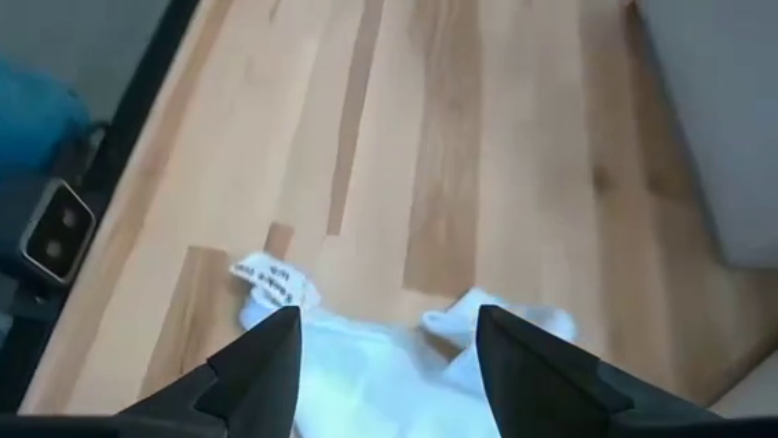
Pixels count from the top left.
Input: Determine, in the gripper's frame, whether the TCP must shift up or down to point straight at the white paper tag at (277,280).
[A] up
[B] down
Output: B
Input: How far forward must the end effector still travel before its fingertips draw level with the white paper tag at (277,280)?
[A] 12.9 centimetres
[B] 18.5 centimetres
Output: A
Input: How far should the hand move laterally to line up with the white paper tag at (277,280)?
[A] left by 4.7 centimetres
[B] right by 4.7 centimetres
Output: A
